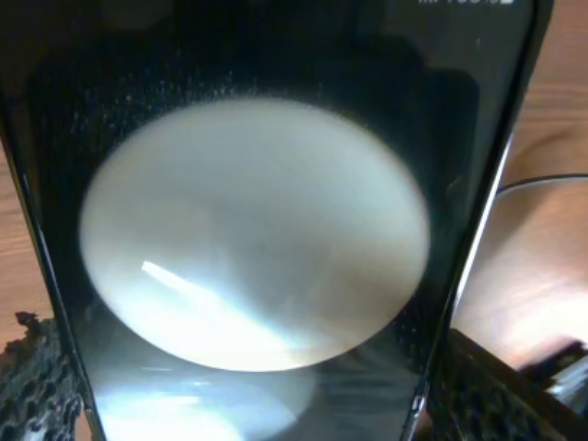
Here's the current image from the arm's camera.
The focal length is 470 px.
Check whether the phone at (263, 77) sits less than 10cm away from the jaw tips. Yep
